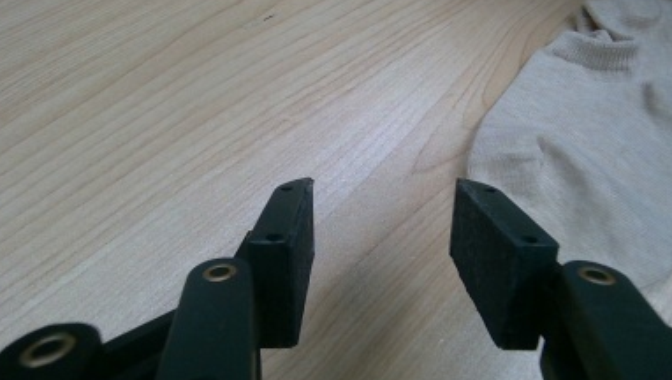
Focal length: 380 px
Q: What's the camera's distance to the point at [67, 282]?
[a] 12.0 in
[b] 7.7 in
[c] 18.5 in
[d] 5.0 in
A: [d] 5.0 in
Q: What's the camera's distance to the ribbed cuff at [602, 48]?
[a] 6.3 in
[b] 12.8 in
[c] 3.1 in
A: [a] 6.3 in
Q: What's the camera's distance to the point at [498, 155]?
[a] 5.4 in
[b] 10.0 in
A: [a] 5.4 in
Q: What's the camera's distance to the point at [484, 255]?
[a] 3.2 in
[b] 14.7 in
[c] 6.9 in
A: [a] 3.2 in
Q: What's the camera's distance to the point at [451, 73]?
[a] 6.7 in
[b] 11.7 in
[c] 20.4 in
[d] 3.9 in
A: [a] 6.7 in
Q: What's the camera's distance to the point at [194, 215]?
[a] 2.5 in
[b] 5.4 in
A: [b] 5.4 in
Q: I'd like the distance from the camera to the point at [81, 164].
[a] 5.8 in
[b] 2.8 in
[c] 1.4 in
[d] 12.1 in
A: [a] 5.8 in
